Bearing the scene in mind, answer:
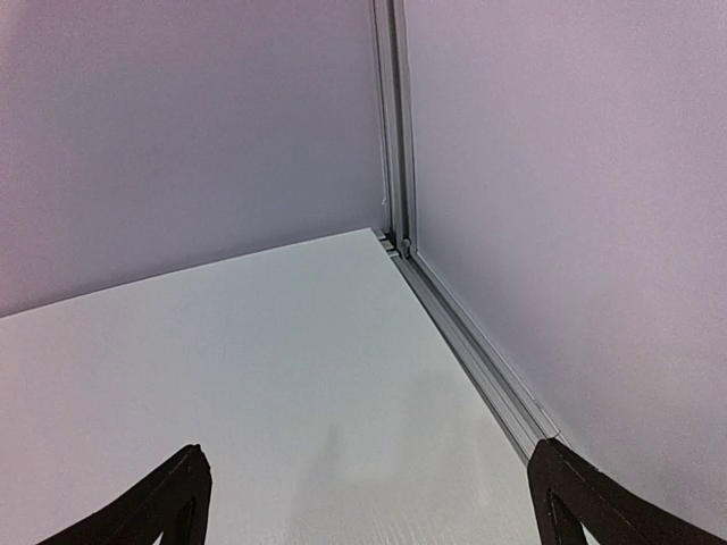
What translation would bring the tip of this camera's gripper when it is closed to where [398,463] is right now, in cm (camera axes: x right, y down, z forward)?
(2.0, 6.9, 13.0)

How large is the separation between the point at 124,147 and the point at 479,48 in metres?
0.383

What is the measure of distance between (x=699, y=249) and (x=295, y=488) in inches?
10.06

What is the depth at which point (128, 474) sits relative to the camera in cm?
21.5

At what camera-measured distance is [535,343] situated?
28.4cm

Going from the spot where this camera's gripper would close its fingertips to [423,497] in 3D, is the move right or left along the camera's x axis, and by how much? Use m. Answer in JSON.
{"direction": "right", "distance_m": 0.033}

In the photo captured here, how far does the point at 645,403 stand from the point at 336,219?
410mm

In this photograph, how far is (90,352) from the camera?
0.326 meters

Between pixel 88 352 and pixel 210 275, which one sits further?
pixel 210 275

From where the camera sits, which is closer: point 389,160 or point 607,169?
point 607,169

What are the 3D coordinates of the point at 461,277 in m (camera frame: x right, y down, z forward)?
(0.102, 0.007, 0.400)

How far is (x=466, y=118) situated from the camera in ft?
1.027

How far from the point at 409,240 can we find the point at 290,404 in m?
0.301

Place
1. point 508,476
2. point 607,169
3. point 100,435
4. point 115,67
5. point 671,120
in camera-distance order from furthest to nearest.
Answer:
point 115,67, point 100,435, point 508,476, point 607,169, point 671,120

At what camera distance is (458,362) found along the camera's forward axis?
29.2cm

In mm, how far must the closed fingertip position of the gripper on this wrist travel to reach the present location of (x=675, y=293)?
166

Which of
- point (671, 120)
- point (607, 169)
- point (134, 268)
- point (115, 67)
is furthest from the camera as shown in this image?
point (134, 268)

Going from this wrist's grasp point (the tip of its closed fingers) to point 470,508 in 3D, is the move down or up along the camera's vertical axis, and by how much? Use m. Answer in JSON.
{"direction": "down", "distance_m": 0.086}

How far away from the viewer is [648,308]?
167 millimetres

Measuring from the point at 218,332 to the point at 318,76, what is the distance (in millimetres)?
298

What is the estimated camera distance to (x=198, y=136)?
0.396 meters

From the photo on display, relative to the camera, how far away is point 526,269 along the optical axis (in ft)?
0.919

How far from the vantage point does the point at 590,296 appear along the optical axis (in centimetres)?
21.3

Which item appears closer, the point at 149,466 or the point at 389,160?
the point at 149,466

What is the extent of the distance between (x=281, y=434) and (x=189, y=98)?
355mm

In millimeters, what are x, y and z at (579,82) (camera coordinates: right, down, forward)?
(120, -106, 177)

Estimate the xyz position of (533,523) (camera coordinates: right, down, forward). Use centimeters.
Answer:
(9.7, 14.5, 17.6)
